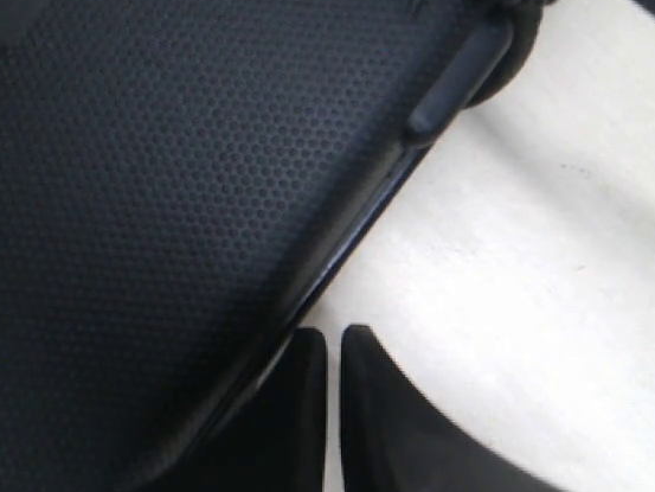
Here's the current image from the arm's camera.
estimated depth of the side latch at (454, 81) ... 105 mm.
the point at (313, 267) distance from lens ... 109 mm.
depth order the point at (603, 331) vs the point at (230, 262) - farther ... The point at (603, 331).
